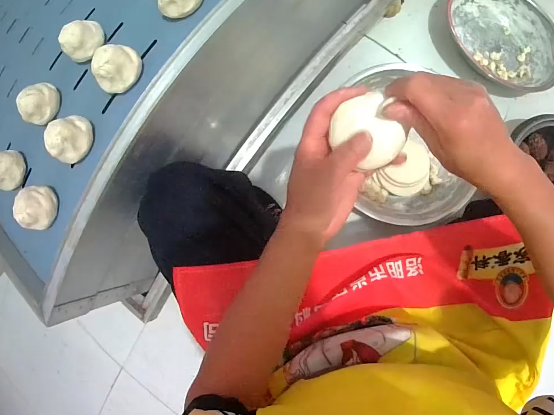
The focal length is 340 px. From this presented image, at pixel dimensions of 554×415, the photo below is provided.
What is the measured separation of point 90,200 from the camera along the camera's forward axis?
1.287ft

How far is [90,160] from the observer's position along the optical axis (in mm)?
455

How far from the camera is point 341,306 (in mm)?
455

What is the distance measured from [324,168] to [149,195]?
268mm

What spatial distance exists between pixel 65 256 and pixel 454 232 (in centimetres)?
56.0

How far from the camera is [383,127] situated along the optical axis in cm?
26.3

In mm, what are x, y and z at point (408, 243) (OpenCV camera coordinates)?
(200, 53, 497)

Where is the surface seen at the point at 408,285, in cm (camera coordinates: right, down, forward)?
(19.4, 11.4, 47.2)

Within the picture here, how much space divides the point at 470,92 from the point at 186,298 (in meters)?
0.39

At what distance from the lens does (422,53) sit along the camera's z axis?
0.83 m

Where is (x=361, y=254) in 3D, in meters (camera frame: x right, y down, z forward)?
(0.132, 0.074, 0.527)

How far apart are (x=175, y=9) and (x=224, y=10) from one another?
0.269 feet

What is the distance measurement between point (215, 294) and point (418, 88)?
1.024ft

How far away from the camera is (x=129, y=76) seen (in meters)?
0.41

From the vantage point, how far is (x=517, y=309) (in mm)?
368

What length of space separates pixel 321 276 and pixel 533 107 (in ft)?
2.74

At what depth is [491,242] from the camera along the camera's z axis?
0.44m

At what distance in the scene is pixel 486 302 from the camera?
1.320ft
